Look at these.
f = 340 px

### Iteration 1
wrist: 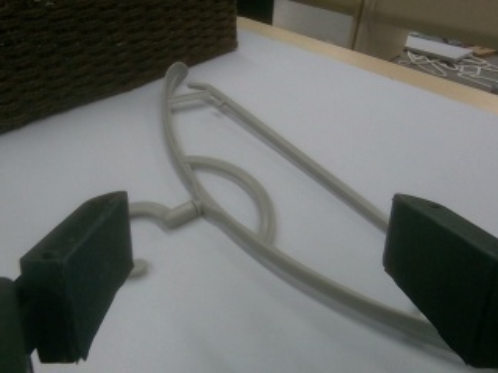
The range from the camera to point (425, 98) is 0.395 metres.

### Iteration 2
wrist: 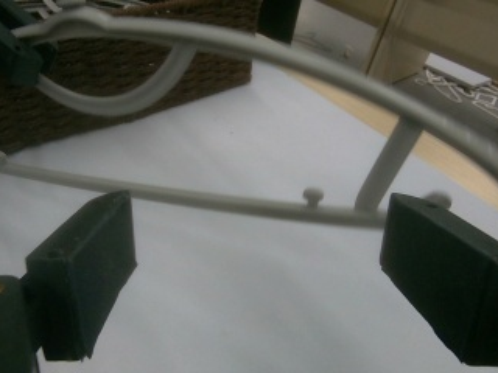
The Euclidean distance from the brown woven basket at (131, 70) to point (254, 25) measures 0.170 metres.
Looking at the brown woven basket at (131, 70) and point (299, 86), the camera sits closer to the brown woven basket at (131, 70).
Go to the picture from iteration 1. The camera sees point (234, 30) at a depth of 0.480 metres.
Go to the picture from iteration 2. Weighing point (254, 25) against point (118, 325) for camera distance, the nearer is point (118, 325).
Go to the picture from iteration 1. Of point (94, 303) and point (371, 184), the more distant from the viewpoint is point (371, 184).
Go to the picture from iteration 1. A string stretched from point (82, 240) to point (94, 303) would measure 0.015 metres.
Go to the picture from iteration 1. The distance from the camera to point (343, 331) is 0.194 metres.
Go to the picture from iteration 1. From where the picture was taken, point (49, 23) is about 0.319 metres away.
